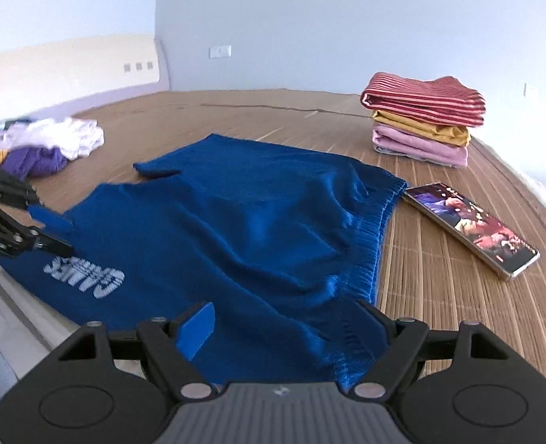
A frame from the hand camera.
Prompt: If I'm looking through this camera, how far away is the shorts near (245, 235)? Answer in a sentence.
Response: It's roughly 259 millimeters from the lens.

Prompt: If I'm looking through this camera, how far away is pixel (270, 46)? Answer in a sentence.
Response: It's roughly 1724 millimeters from the lens.

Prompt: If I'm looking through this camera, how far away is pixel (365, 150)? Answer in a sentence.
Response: It's roughly 491 millimeters from the lens.

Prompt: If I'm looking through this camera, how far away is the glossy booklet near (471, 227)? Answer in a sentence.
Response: It's roughly 249 millimeters from the lens.

